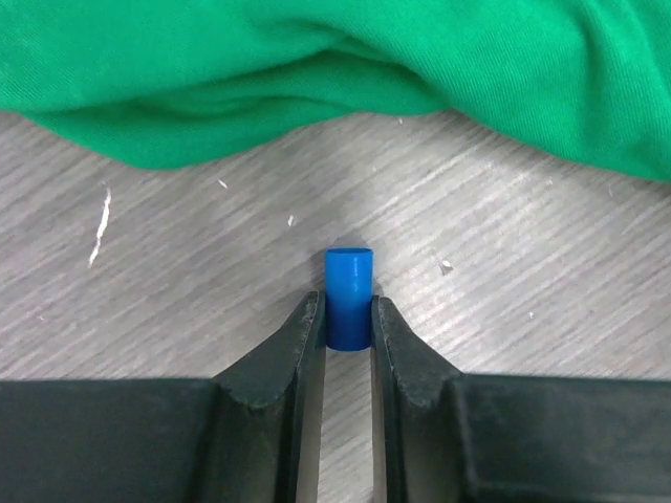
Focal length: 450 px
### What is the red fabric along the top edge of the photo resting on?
The fabric is green, not red, and it rests on a grey, streaked surface.

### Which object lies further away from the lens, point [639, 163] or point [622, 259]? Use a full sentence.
Of point [639, 163] and point [622, 259], the one farther from the camera is point [622, 259].

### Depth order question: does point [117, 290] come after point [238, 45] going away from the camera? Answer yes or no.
yes

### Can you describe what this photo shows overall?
Two dark gripper fingers reach in from the bottom edge, on either side of a small blue cylindrical object. Behind it is a grey, streaked surface with some light scuffs and specks. Folded green fabric runs across the top of the view.

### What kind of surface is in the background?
A scuffed grey surface with wood-like streaks

